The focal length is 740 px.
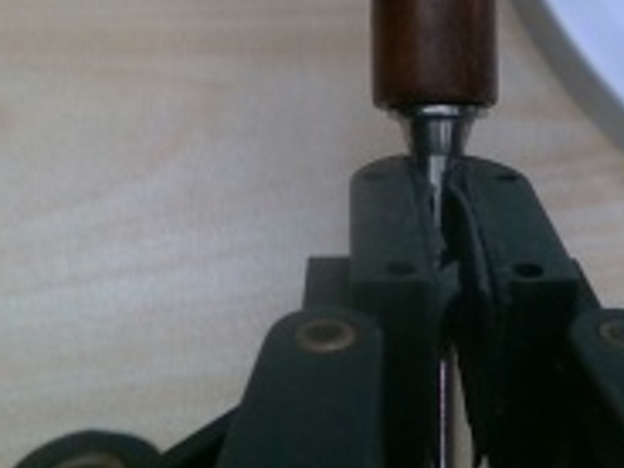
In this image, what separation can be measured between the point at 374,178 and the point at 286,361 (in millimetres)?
44

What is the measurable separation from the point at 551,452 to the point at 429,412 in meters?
0.014

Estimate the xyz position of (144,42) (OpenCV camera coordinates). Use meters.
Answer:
(-0.036, -0.041, 0.157)

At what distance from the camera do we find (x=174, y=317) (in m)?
0.145

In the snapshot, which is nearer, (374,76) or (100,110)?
(374,76)

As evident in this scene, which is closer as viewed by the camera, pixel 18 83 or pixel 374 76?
pixel 374 76

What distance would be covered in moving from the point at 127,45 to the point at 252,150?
0.036 m

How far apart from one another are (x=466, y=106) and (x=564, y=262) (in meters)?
0.031

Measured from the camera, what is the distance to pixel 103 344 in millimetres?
144

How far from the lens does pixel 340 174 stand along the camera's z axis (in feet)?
0.493

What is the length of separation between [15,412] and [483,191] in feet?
0.316

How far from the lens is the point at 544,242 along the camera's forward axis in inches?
3.34

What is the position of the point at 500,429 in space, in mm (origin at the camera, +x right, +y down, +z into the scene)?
(21, 21, 81)

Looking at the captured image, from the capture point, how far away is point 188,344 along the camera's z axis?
14.4 cm

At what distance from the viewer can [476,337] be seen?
8.4 cm

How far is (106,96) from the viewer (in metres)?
0.154

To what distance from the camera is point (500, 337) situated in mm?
79

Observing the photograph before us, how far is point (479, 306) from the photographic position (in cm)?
8.3

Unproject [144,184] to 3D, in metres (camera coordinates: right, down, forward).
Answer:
(-0.034, -0.010, 0.150)
